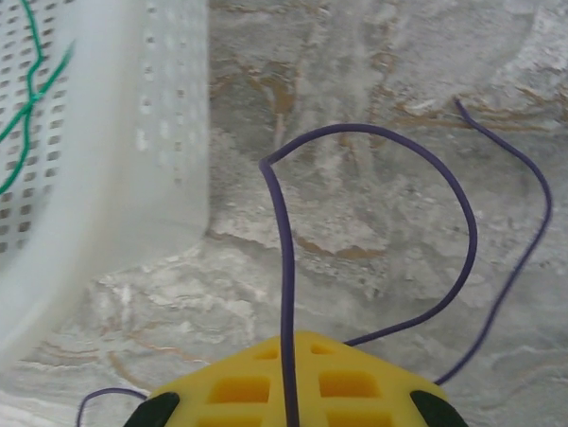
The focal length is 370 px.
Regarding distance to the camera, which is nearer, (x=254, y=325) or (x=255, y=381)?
(x=255, y=381)

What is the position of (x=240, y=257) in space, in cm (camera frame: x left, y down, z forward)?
(1.9, 2.0, 16.3)

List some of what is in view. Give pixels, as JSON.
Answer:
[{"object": "loose cable", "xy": [286, 267]}]

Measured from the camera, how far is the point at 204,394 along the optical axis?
64 millimetres

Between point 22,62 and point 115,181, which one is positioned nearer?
point 115,181

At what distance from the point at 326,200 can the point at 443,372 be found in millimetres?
78

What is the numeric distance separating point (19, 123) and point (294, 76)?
16.6 cm

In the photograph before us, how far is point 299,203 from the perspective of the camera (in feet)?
0.527

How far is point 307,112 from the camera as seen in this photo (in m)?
0.169

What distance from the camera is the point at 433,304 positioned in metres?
0.136

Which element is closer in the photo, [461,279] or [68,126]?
[68,126]

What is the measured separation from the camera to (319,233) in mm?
155

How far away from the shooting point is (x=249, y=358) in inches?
3.03

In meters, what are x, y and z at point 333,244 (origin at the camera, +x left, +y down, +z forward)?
(-0.020, 0.013, 0.152)

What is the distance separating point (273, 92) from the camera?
0.177 m

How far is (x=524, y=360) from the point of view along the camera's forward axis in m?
0.123

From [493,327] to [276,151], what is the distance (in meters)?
0.110

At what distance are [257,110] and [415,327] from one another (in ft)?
0.387
